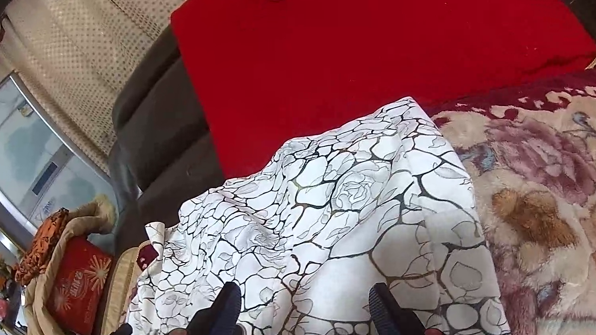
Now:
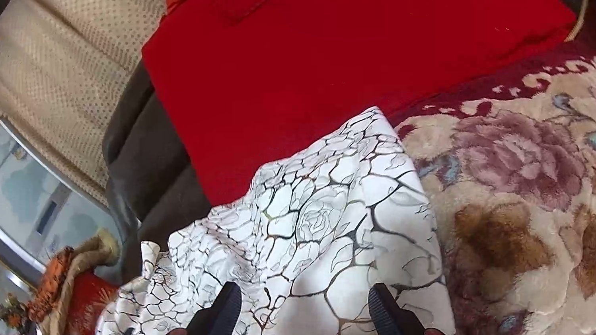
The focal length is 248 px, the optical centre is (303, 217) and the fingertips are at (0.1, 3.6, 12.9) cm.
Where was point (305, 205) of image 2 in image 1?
[343, 176]
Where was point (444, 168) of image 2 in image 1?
[480, 156]
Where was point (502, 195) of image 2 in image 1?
[533, 184]
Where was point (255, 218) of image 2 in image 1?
[279, 188]
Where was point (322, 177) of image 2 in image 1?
[362, 151]
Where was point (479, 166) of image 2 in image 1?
[512, 158]
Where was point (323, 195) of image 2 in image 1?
[364, 168]
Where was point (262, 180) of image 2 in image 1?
[291, 151]
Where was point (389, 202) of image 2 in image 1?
[434, 174]
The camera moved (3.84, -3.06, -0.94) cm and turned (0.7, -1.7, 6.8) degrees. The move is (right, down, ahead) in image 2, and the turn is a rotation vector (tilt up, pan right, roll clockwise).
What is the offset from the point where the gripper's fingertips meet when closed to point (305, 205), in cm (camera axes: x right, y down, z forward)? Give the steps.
Match in image 1: (343, 176)
Lens distortion: small
Corrected for the turn = (343, 176) rotated by (-0.7, 1.7, -6.8) degrees = (345, 174)
Shift in x = 345 - 305 = 40 px
Pixels from centre = 345 - 303 = 42 px
Depth = (focal length * move right - pixels from centre * move ahead) / shift = (248 * 3.84 - 42 * (-0.94)) / 40 = (952.32 - (-39.48)) / 40 = 991.8 / 40 = 24.8 cm
Right of the camera = (x - centre x) * depth / focal length = (305 - 303) * 24.8 / 248 = 0.2 cm
Down from the camera = (y - centre y) * depth / focal length = (205 - 217) * 24.8 / 248 = -1.2 cm
Offset = (right, down, depth) - fingertips = (0.2, -1.2, 24.8) - (0.1, 3.6, 12.9) = (0.1, -4.8, 11.9) cm
Is that point where the fingertips would close? no
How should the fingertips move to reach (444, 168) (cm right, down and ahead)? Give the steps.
Match in image 1: (480, 156)
Lens distortion: too large to triangulate
Depth by eye ~ 18.3 cm
Right of the camera ~ 12.0 cm
Down from the camera ~ -4.2 cm
Offset = (right, down, depth) - fingertips = (12.0, -4.2, 18.3) - (0.1, 3.6, 12.9) = (11.9, -7.8, 5.4) cm
Is that point where the fingertips would close? no
